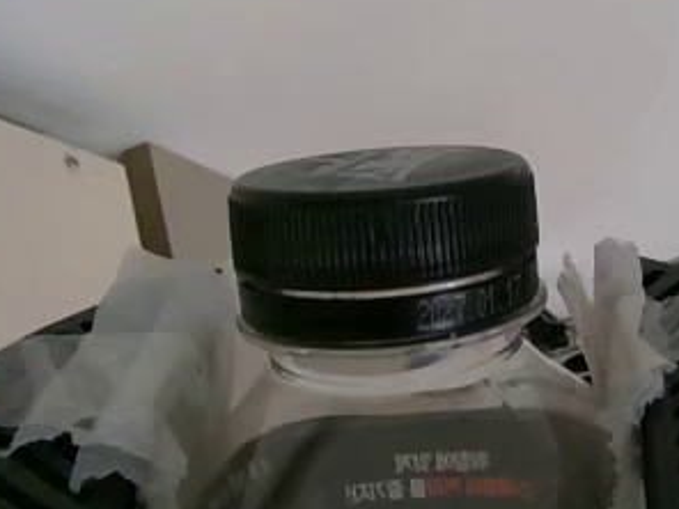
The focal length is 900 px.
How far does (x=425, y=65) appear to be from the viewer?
87.3 centimetres

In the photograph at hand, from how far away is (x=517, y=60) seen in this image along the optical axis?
2.925 ft

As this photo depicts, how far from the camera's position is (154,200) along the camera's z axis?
3.011 feet

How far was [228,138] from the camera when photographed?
0.943 m

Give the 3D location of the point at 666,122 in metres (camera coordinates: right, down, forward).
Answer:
(0.420, -0.170, 1.104)

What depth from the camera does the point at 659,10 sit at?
2.769 feet

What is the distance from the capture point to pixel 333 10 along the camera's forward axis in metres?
0.767

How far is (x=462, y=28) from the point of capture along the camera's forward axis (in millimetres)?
820

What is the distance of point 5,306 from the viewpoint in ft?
2.314

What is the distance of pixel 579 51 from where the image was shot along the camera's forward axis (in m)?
0.895
